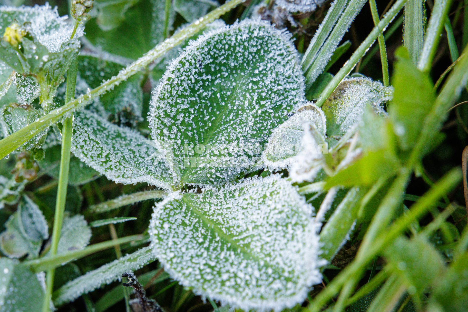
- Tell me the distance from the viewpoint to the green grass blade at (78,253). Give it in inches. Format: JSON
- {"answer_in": 2.3}
